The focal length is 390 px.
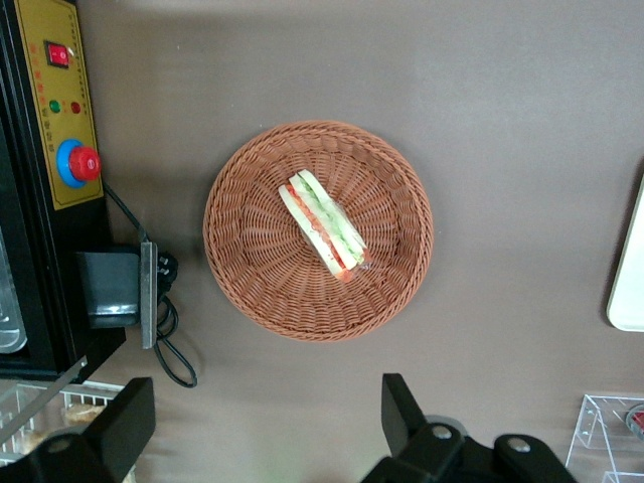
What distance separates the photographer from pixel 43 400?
0.433m

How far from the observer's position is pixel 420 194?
0.474m

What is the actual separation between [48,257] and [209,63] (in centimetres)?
30.2

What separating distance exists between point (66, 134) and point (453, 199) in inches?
19.24

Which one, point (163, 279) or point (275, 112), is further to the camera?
point (163, 279)

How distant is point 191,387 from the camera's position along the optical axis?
636 millimetres

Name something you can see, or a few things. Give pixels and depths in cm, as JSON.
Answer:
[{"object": "sandwich", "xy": [324, 223], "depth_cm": 45.0}, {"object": "basket", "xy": [253, 283], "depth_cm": 55.4}]

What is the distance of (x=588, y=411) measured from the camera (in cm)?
61.8

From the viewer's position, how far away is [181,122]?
1.692ft

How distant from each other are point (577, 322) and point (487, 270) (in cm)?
16.2

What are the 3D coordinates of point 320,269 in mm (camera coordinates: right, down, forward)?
(-6, 32, 555)

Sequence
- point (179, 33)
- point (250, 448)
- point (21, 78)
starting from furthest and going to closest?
1. point (250, 448)
2. point (179, 33)
3. point (21, 78)

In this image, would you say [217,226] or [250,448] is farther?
[250,448]

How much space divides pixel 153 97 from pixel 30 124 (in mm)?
149

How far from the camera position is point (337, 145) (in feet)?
1.593

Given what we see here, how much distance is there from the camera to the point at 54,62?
437mm

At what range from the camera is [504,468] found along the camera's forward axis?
94 millimetres

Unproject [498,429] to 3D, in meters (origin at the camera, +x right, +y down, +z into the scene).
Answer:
(0.285, 0.299, 0.636)
